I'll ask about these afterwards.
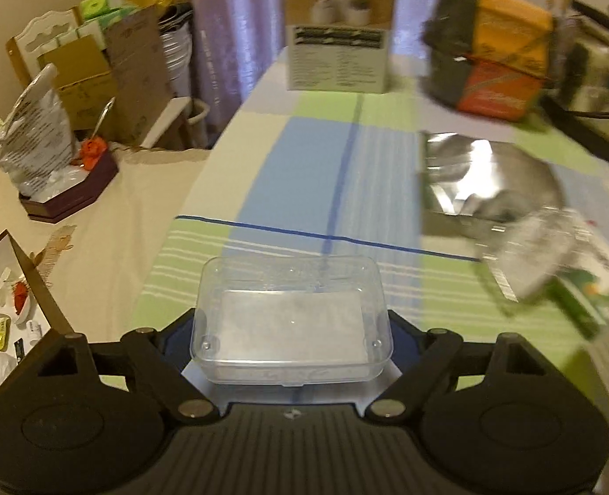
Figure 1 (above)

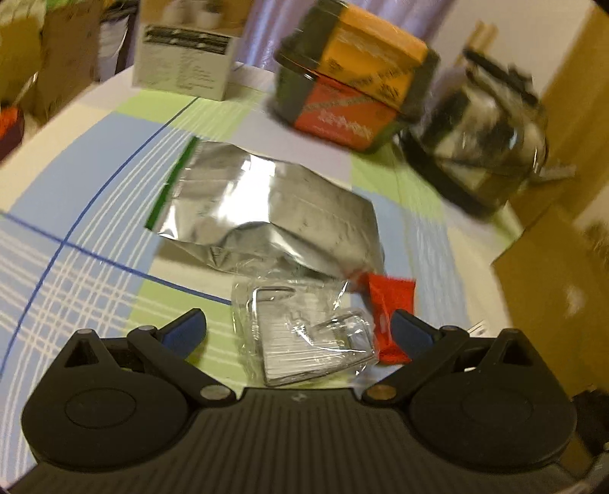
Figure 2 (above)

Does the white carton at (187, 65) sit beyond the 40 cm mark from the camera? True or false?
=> false
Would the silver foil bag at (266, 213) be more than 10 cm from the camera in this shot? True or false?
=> true
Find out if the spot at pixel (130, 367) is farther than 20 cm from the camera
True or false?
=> false
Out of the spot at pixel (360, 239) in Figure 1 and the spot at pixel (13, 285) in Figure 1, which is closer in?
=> spot at pixel (360, 239) in Figure 1
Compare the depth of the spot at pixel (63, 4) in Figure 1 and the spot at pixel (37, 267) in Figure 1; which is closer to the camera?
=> spot at pixel (37, 267) in Figure 1
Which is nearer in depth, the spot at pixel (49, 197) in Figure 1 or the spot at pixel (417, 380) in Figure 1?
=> spot at pixel (417, 380) in Figure 1
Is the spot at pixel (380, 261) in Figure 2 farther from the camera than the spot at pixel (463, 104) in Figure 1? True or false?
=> false
